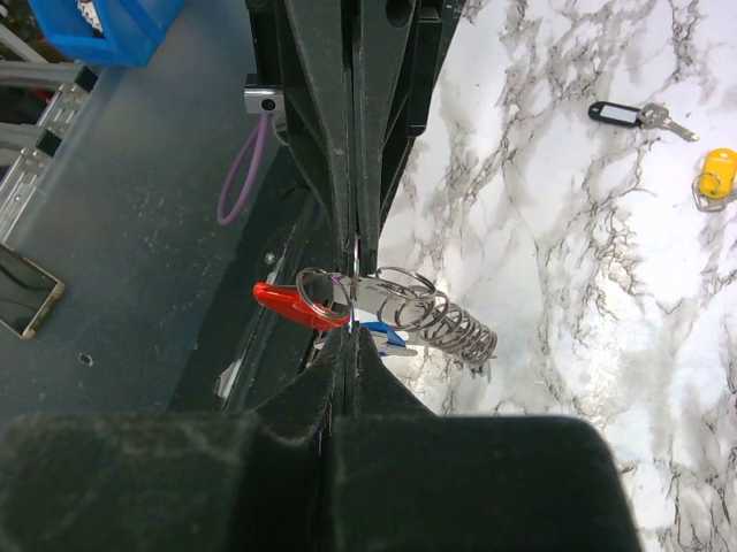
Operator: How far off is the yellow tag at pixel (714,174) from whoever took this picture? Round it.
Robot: 36 centimeters
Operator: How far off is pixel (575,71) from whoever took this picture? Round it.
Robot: 44 centimeters
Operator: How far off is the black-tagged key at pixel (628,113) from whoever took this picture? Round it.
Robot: 40 centimeters
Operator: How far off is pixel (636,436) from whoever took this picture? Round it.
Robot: 32 centimeters
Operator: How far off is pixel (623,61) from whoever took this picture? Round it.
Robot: 43 centimeters
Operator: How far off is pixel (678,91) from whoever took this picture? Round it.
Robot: 40 centimeters
